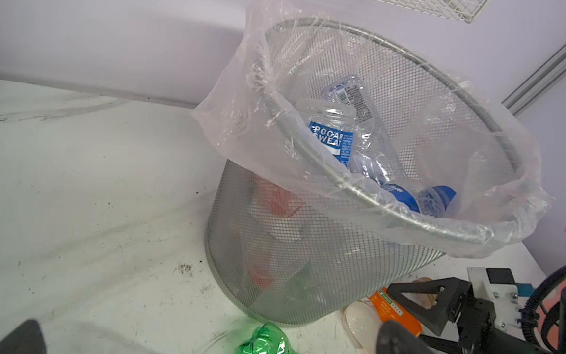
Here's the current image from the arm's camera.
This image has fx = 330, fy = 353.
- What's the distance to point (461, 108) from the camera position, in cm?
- Looks like 40.8 centimetres.
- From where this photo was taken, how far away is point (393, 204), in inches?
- Approximately 9.3 inches.
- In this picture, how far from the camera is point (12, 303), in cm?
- 32.8 centimetres or so.
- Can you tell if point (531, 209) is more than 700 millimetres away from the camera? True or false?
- False
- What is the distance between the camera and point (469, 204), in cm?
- The depth is 34.5 centimetres.
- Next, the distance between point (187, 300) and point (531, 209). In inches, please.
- Around 13.9 inches.
